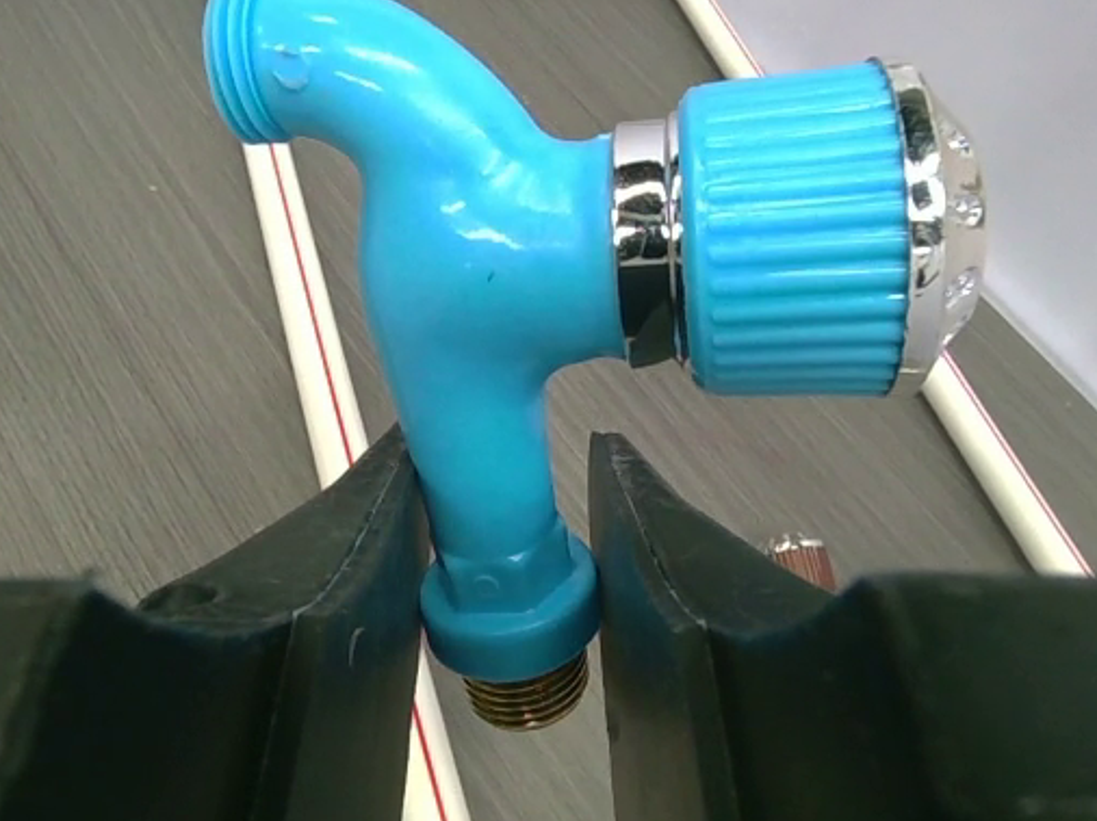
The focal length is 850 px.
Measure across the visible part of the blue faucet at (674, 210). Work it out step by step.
Actual span ≈ 6.7 cm
Edge pixels: (371, 330), (940, 105)
Span in pixels = √((940 − 371)² + (330 − 105)²) = 612 px
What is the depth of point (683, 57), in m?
0.678
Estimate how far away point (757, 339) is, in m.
0.088
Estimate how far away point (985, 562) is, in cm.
48.3
